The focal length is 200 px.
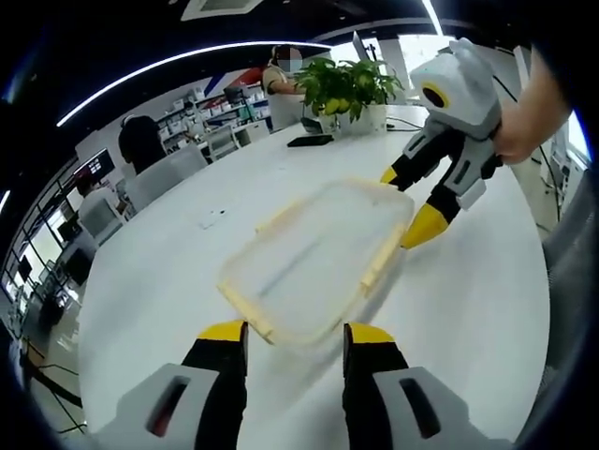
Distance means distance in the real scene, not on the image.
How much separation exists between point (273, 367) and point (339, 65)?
0.82 m

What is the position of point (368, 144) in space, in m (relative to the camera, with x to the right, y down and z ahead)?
(0.215, -0.259, 0.523)

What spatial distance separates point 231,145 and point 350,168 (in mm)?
2911

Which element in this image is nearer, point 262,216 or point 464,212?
point 464,212

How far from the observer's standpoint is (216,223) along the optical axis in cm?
36.7

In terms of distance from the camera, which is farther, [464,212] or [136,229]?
[136,229]

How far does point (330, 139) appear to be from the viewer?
63.4 centimetres

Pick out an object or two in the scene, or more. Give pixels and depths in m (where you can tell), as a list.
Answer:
- table [168, 281]: 0.267 m
- dark phone [310, 142]: 0.647 m
- potted plant [348, 86]: 0.501 m
- clear container [318, 258]
- white round worktop [487, 300]

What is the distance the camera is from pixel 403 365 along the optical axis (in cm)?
5.8

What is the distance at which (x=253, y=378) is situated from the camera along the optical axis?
0.447 feet

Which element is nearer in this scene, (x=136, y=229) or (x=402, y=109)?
(x=136, y=229)

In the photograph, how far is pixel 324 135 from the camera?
2.182 ft

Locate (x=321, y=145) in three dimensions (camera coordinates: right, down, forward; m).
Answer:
(0.083, -0.284, 0.607)

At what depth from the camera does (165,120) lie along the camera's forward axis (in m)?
3.63

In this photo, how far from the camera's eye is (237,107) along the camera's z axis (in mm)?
3974

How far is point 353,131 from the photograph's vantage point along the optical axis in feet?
2.09

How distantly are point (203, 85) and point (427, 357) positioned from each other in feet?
20.60

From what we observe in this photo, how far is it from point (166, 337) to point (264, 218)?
0.24 m
